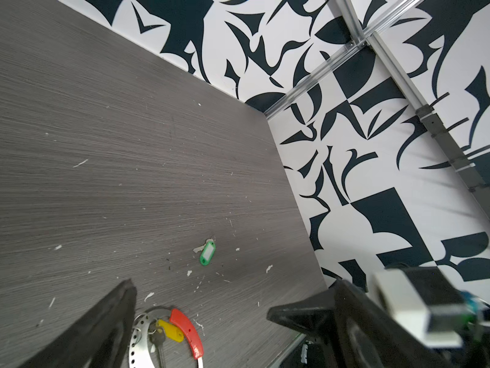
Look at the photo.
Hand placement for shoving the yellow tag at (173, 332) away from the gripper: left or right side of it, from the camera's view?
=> right
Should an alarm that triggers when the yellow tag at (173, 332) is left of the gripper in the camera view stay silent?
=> no
